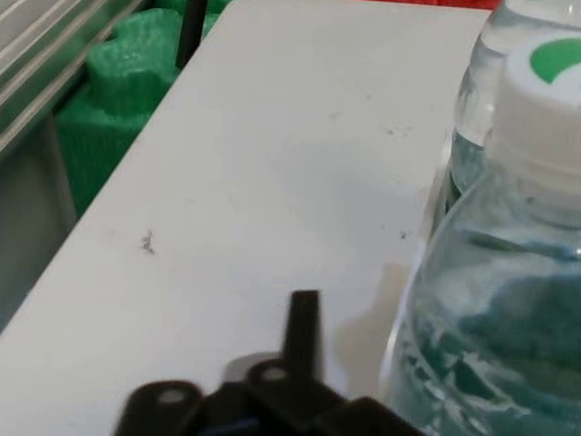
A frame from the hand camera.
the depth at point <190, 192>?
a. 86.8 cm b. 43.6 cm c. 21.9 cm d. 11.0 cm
b.
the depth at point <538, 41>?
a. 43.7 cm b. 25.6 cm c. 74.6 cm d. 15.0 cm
d.
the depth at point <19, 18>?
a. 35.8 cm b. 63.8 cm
b.
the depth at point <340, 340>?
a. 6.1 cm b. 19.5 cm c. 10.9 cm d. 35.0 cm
d.
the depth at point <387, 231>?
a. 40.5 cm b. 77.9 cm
a.
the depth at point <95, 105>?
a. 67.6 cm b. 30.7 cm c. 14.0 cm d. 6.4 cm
a.
